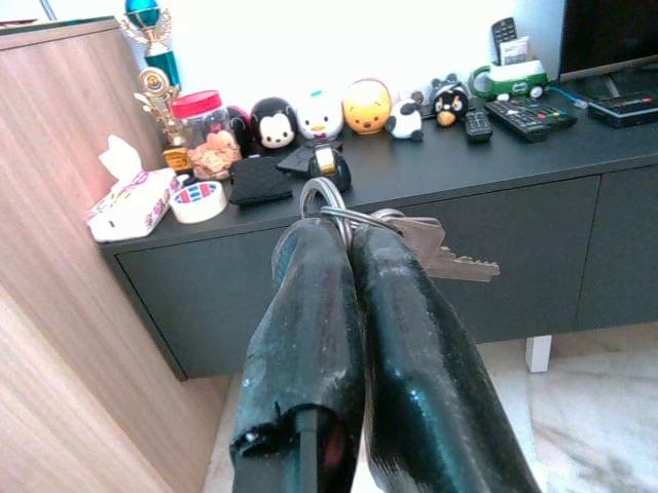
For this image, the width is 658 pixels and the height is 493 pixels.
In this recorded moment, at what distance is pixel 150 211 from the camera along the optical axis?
2.293 ft

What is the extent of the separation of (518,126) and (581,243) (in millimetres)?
226

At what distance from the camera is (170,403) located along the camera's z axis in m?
0.824

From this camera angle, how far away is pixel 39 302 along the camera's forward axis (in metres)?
0.570

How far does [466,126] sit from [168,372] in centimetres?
75.4

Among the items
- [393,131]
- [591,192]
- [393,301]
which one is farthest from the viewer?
[393,131]

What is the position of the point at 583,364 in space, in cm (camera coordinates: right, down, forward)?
(59.8, 29.2, 96.2)

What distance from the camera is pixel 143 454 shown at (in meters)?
0.722

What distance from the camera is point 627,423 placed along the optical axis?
2.740 feet

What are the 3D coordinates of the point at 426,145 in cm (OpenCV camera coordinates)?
(18.9, -17.8, 79.0)

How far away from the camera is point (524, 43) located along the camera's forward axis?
861 mm

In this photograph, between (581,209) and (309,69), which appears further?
(309,69)

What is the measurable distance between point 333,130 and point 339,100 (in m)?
0.075

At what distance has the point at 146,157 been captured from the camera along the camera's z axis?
2.947ft

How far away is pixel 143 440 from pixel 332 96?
0.755 m

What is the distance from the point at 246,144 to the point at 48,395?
1.926 ft

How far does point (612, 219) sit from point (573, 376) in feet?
1.521

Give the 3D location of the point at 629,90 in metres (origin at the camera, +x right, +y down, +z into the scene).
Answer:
(0.565, -0.275, 0.771)

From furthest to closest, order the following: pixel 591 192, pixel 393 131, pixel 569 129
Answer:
pixel 393 131 → pixel 569 129 → pixel 591 192

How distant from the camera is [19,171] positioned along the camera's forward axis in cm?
57.1

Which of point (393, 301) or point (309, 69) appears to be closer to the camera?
point (393, 301)

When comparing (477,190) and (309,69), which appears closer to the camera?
(477,190)

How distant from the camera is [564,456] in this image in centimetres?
81.2
